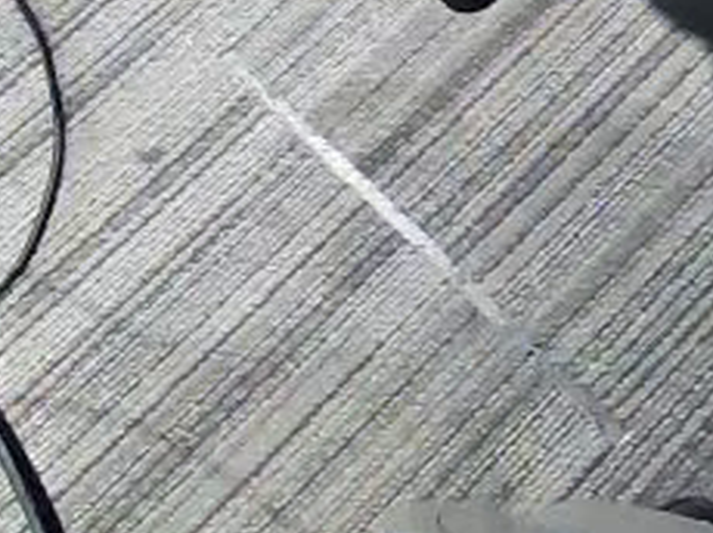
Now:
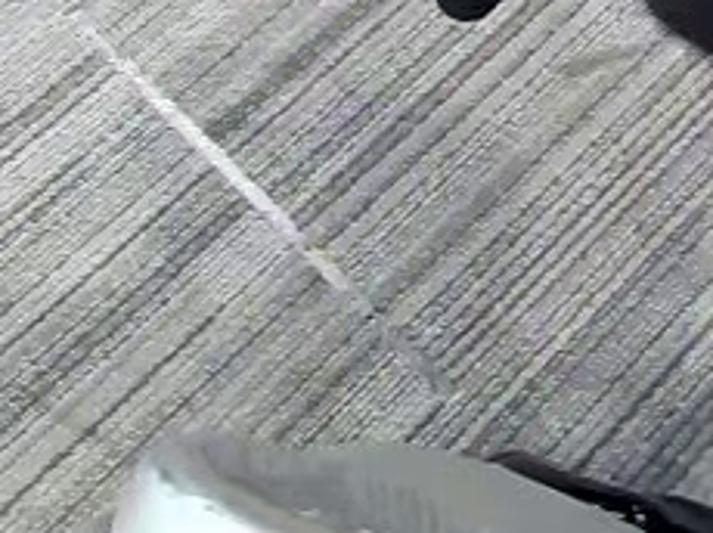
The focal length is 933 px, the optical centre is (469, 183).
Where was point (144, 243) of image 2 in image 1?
[301, 280]
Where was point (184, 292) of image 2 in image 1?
[342, 330]
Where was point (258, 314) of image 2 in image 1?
[416, 351]
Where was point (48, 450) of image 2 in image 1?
[214, 492]
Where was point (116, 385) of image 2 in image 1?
[279, 425]
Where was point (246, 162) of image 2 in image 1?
[398, 196]
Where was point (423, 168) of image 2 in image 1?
[579, 197]
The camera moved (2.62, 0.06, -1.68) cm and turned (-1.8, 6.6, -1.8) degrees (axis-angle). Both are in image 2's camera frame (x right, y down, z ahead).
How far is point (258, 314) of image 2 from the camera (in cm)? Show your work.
Same point in image 1: (416, 351)
Lens distortion: small
Without the rotation = (416, 351) rotated by (1.8, -6.6, 1.8) degrees = (303, 319)
Disparity in x = 303 − 258 = 45 px
Pixels from centre = 303 − 469 = -166 px
Depth = (focal length × move right − pixels from centre × move ahead) / disparity = (933 × 2.62 − (-166) × (-1.68)) / 45 = (2444.46 − 278.88) / 45 = 2165.58 / 45 = 48.1 cm
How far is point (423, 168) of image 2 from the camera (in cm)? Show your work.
Same point in image 1: (579, 197)
Lens distortion: small
Without the rotation = (579, 197) rotated by (1.8, -6.6, 1.8) degrees = (471, 169)
Disparity in x = 471 − 423 = 48 px
Pixels from centre = 471 − 469 = 2 px
Depth = (focal length × move right − pixels from centre × move ahead) / disparity = (933 × 2.62 − 2 × (-1.68)) / 48 = (2444.46 − (-3.36)) / 48 = 2447.82 / 48 = 51.0 cm
